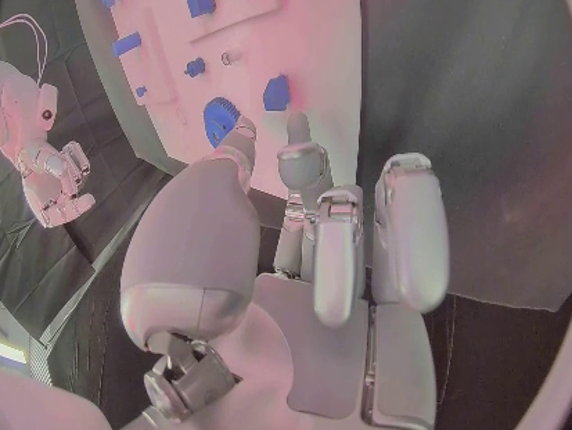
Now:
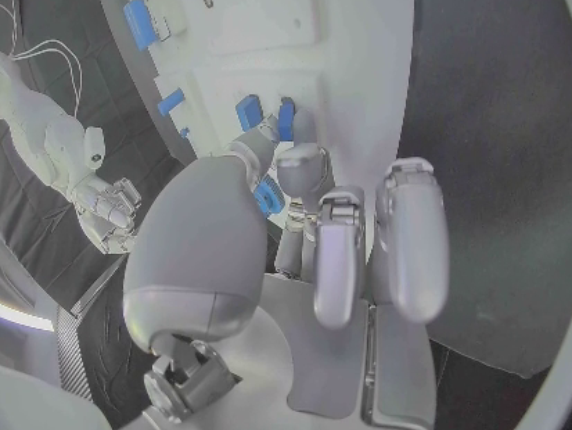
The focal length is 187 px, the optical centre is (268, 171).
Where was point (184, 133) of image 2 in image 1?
[141, 94]
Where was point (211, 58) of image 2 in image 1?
out of view
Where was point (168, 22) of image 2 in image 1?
out of view
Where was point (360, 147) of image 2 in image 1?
out of view
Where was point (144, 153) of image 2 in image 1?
[112, 165]
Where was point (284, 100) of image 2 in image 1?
out of view
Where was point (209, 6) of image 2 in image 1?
out of view
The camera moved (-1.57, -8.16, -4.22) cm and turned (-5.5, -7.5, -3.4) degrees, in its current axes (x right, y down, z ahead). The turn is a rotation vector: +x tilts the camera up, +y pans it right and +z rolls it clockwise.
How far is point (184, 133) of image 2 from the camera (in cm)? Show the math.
Same point in image 1: (141, 94)
Lens distortion: too large to triangulate
Estimated depth ≈ 30.6 cm
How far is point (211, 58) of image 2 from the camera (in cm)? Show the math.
Same point in image 1: out of view, so can't triangulate
Estimated depth ≈ 16.9 cm
